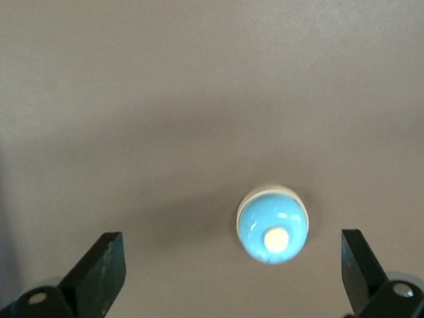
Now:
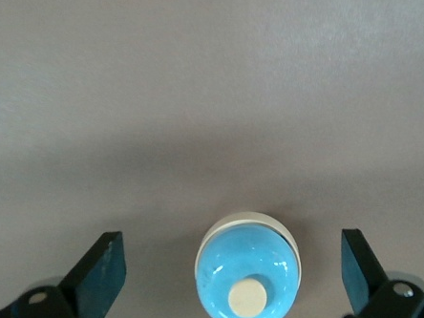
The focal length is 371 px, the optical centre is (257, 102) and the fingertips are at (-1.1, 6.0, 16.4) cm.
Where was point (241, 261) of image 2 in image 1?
[268, 218]
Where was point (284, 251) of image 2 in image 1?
[295, 210]
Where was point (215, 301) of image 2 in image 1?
[254, 244]
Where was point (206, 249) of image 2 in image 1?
[244, 212]
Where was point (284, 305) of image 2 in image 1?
[299, 243]
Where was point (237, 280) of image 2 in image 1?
[267, 230]
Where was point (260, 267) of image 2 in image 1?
[281, 221]
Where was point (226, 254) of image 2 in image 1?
[258, 214]
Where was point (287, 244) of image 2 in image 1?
[298, 205]
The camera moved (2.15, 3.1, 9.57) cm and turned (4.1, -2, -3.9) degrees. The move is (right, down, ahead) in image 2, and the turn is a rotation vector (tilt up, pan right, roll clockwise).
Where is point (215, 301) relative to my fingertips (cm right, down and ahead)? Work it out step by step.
Same point in image 1: (254, 244)
Lens distortion: small
Without the rotation = (254, 244) rotated by (-4.1, 2, 3.9) degrees = (256, 275)
Parallax in x = 256 - 215 = 41 px
Pixels from centre = 256 - 257 = -1 px
Depth = (focal length * move right - pixels from centre * move ahead) / parallax = (371 * 2.15 - (-1) * 9.57) / 41 = (797.65 - (-9.57)) / 41 = 807.22 / 41 = 19.7 cm
Right of the camera = (x - centre x) * depth / focal length = (215 - 257) * 19.7 / 371 = -2.2 cm
Down from the camera = (y - centre y) * depth / focal length = (301 - 102) * 19.7 / 371 = 10.6 cm
Offset = (right, down, depth) - fingertips = (-2.2, 10.6, 19.7) - (-1.1, 6.0, 16.4) = (-1.1, 4.6, 3.3) cm
Would the fingertips close on that exact spot? no
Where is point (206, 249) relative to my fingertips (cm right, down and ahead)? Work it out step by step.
Same point in image 1: (244, 212)
Lens distortion: small
Without the rotation = (244, 212) rotated by (-4.1, 2, 3.9) degrees = (248, 241)
Parallax in x = 248 - 206 = 42 px
Pixels from centre = 248 - 257 = -9 px
Depth = (focal length * move right - pixels from centre * move ahead) / parallax = (371 * 2.15 - (-9) * 9.57) / 42 = (797.65 - (-86.13)) / 42 = 883.78 / 42 = 21.0 cm
Right of the camera = (x - centre x) * depth / focal length = (206 - 257) * 21.0 / 371 = -2.9 cm
Down from the camera = (y - centre y) * depth / focal length = (249 - 102) * 21.0 / 371 = 8.3 cm
Offset = (right, down, depth) - fingertips = (-2.9, 8.3, 21.0) - (-1.1, 6.0, 16.4) = (-1.8, 2.3, 4.6) cm
Would the fingertips close on that exact spot? no
